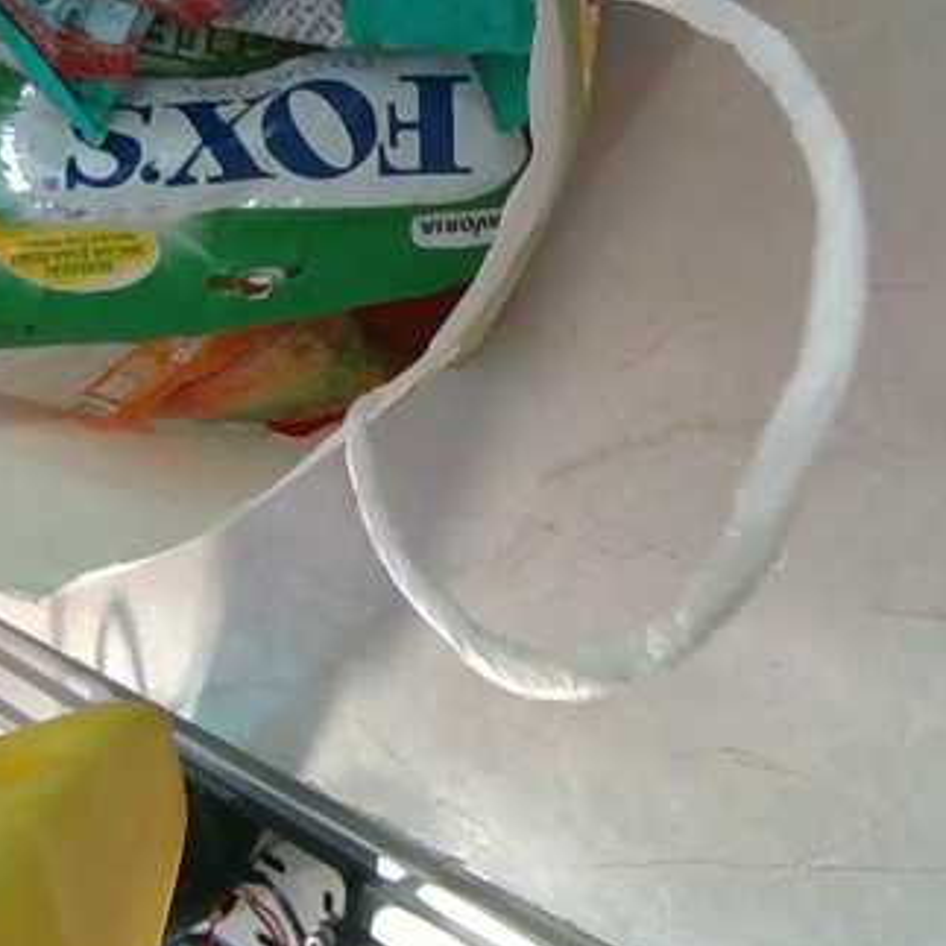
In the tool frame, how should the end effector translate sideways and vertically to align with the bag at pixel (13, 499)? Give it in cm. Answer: left 12.8 cm, then down 7.8 cm
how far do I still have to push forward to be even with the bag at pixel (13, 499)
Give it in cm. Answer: 14.9 cm
